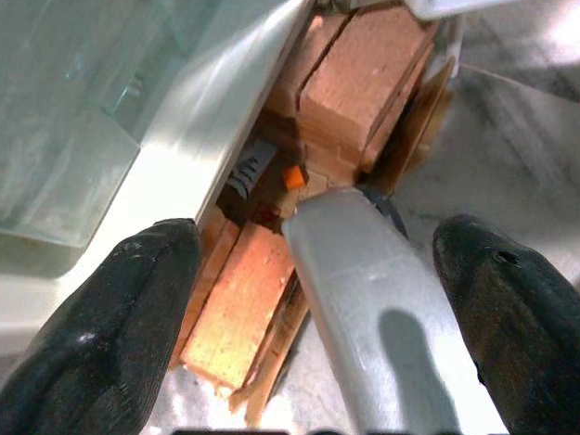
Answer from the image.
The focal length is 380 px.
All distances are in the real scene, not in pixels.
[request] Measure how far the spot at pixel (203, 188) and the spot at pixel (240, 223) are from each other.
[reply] 197 millimetres
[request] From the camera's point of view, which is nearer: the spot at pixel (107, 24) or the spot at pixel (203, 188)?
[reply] the spot at pixel (107, 24)
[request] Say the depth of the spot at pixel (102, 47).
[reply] 295 millimetres
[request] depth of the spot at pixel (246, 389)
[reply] 513 millimetres
